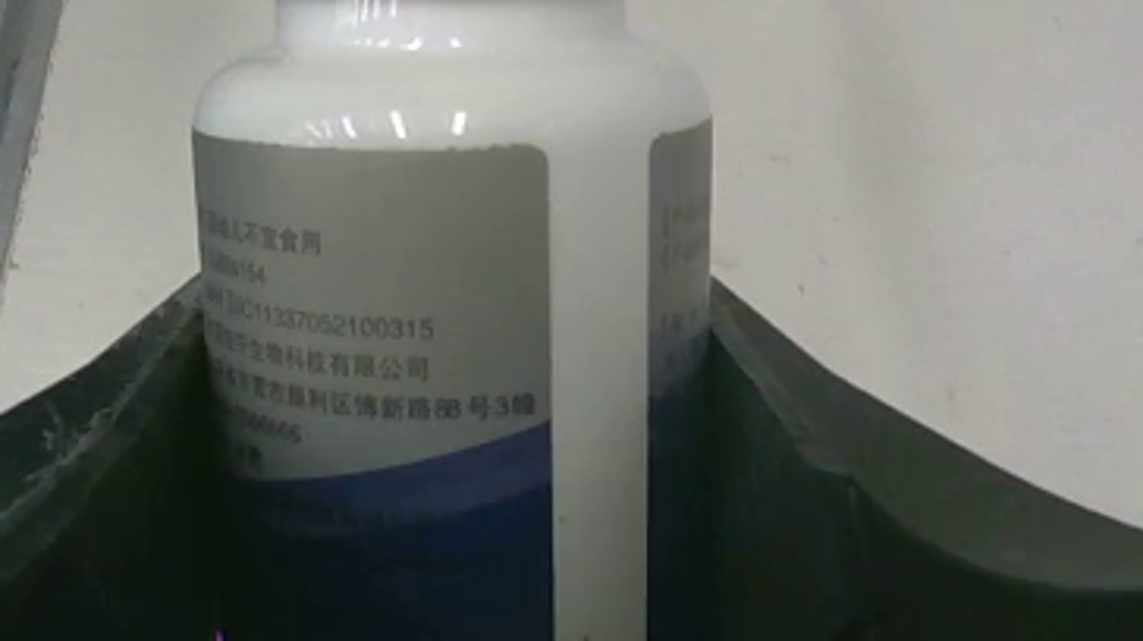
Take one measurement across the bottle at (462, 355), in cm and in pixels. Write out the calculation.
True size ≈ 4.7 cm
Edge pixels: (208, 355), (708, 355)
Apparent size = 708 − 208 = 500 px
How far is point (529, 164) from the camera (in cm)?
9.9
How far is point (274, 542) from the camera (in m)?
0.109
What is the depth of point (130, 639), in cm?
9.7
